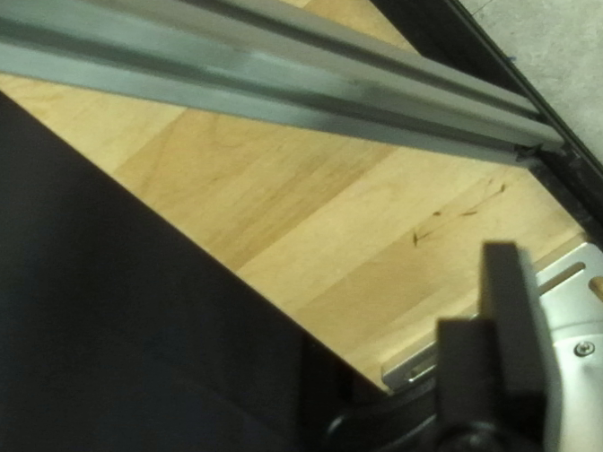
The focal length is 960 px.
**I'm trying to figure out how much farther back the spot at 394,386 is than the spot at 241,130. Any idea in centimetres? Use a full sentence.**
With the spot at 241,130 set to zero depth, the spot at 394,386 sits at 7.9 cm.

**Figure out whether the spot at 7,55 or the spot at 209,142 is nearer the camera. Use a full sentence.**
From the camera's viewpoint, the closer of the spot at 209,142 and the spot at 7,55 is the spot at 7,55.

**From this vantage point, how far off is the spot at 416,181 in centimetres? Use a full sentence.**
Looking through the camera, the spot at 416,181 is about 41.1 cm away.

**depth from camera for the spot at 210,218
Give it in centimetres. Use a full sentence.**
In camera coordinates, the spot at 210,218 has a depth of 42.6 cm.

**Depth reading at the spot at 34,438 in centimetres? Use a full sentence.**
Seen from the camera, the spot at 34,438 lies at a depth of 45.9 cm.

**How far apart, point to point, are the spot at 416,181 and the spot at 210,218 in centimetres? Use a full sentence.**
The vector from the spot at 416,181 to the spot at 210,218 has a length of 9.2 cm.

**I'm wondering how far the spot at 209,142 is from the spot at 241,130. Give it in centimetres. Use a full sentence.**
The distance separating the spot at 241,130 and the spot at 209,142 is roughly 1.5 cm.

